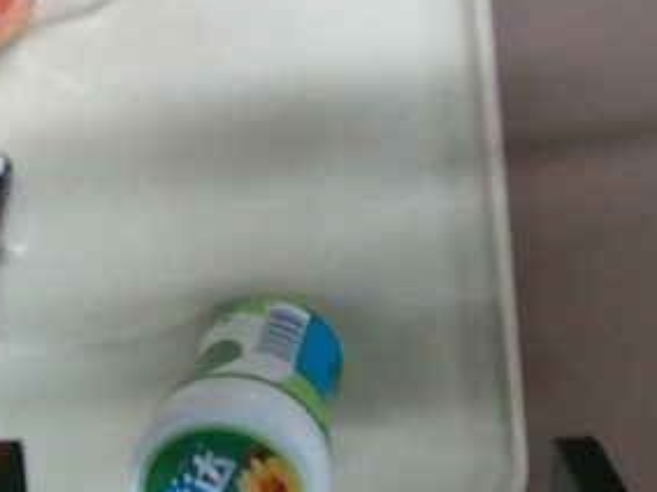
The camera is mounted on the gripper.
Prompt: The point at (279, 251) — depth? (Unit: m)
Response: 0.314 m

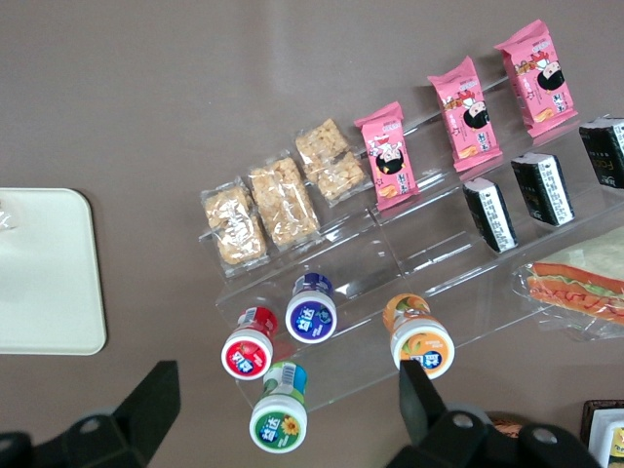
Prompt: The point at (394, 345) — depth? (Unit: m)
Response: 0.342 m

